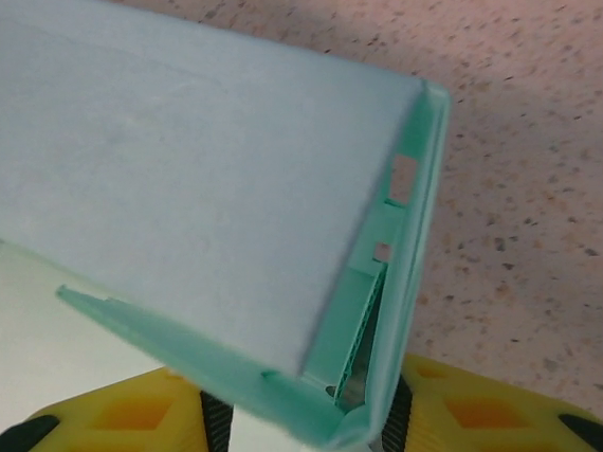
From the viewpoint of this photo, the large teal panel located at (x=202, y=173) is sixty-five millimetres away.
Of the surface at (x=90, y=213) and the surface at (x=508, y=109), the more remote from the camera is the surface at (x=508, y=109).
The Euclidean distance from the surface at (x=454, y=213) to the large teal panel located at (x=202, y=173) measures one hundred six millimetres.
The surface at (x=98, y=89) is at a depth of seventy-three millimetres.
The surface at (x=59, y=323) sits one hundred sixty millimetres from the camera.
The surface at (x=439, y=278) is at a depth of one hundred forty-one millimetres.
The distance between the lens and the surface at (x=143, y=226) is sixty-three millimetres.
